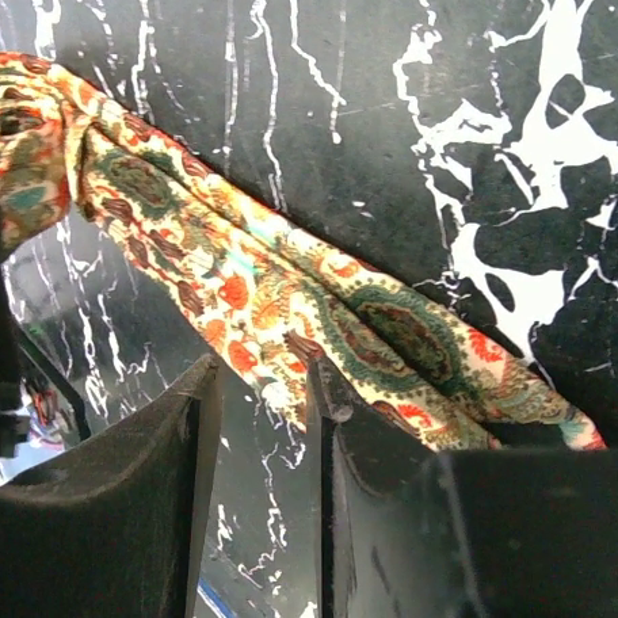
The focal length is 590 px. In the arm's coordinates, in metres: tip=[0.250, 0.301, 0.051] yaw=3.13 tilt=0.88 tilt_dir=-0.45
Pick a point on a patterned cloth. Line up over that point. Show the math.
Patterned cloth: pixel (8, 133)
Spot straight below the gripper: (325, 332)
Error right in the image: about -0.160 m
Error up in the image: about 0.027 m
Image right, in the arm's axes = (cos(yaw), sin(yaw)) = (cos(3.13), sin(3.13)) = (-1.000, 0.012)
Image up, in the arm's axes = (-sin(yaw), cos(yaw)) = (-0.012, -1.000)
Move = error right * image right + error up * image up = -0.160 * (-1.000, 0.012) + 0.027 * (-0.012, -1.000) = (0.160, -0.029) m
New position = tip + move = (0.250, 0.301) + (0.160, -0.029) = (0.410, 0.272) m
Length of the move = sqrt(0.160^2 + (-0.029)^2) = 0.163 m
Lined up before the move (within 0.02 m)? 0.163 >= 0.02, so no
